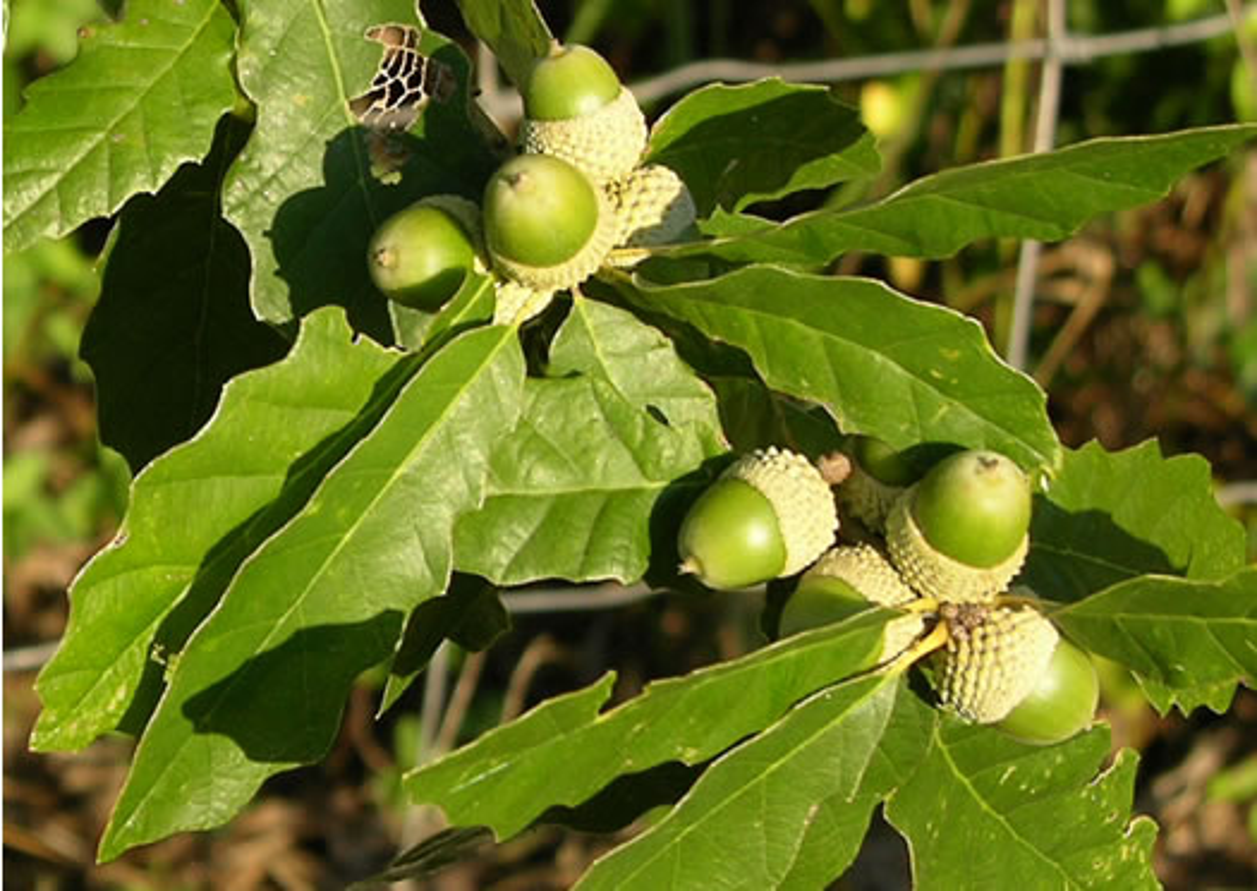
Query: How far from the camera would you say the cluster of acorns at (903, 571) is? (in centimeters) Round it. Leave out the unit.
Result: 38
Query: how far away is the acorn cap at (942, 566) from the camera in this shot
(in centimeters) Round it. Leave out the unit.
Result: 37
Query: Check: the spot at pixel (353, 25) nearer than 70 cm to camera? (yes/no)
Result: yes
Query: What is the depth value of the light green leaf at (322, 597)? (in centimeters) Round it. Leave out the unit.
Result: 35
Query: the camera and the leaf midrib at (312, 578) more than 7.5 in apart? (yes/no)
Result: yes
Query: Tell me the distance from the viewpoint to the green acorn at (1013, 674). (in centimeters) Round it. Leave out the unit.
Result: 37
